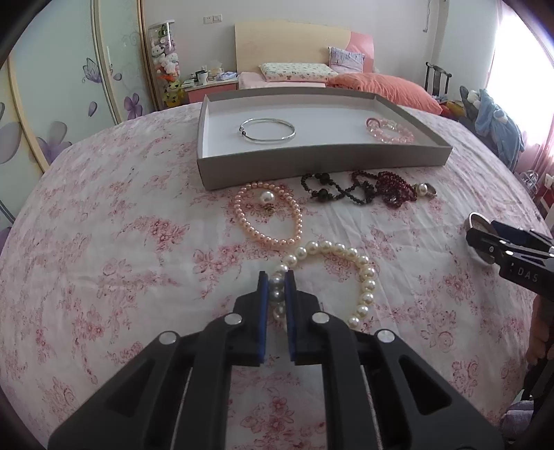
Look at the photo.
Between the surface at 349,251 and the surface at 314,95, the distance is 303 mm.
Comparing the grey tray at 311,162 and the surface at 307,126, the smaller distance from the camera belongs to the grey tray at 311,162.
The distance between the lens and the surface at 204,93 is 1507 mm.
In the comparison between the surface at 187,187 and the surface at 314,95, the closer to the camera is the surface at 187,187.
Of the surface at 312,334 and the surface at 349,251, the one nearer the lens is the surface at 312,334.
